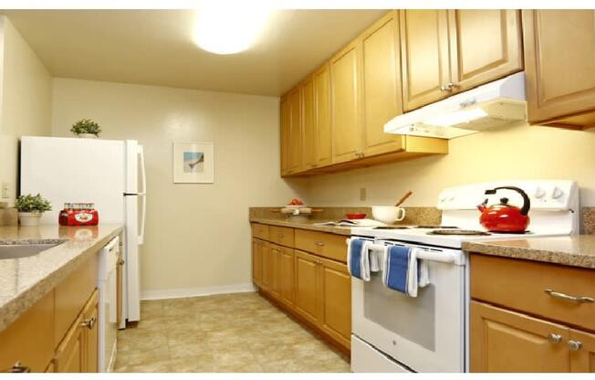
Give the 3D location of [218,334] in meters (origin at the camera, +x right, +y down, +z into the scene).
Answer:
(-0.59, 1.08, 2.98)

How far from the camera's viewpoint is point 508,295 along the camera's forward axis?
1.33 m

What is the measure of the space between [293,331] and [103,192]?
185 cm

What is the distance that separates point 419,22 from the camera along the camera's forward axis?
2.25 m

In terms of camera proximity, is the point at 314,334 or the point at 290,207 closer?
the point at 314,334

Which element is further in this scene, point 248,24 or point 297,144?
point 297,144

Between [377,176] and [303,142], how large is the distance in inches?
35.0

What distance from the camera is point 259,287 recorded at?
4.24 m

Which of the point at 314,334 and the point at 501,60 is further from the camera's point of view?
the point at 314,334

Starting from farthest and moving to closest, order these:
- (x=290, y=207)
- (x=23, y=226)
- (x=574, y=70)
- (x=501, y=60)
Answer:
(x=290, y=207) > (x=23, y=226) > (x=501, y=60) > (x=574, y=70)

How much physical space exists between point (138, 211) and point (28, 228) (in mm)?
1226

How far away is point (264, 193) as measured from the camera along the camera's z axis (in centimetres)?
457

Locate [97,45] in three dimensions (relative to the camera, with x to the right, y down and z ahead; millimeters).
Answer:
(-1573, -1136, 3119)

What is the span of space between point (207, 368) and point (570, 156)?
224cm

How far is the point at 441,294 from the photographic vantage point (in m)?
1.62

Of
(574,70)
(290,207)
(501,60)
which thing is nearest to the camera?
(574,70)

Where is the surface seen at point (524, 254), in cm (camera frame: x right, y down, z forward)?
(71, 20, 124)

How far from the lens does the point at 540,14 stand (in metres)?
1.57

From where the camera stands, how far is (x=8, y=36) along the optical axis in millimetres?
2670

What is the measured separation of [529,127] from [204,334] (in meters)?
2.53

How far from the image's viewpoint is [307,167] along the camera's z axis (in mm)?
3791

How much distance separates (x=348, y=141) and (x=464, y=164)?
0.88 metres

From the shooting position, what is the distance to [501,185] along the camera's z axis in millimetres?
2094
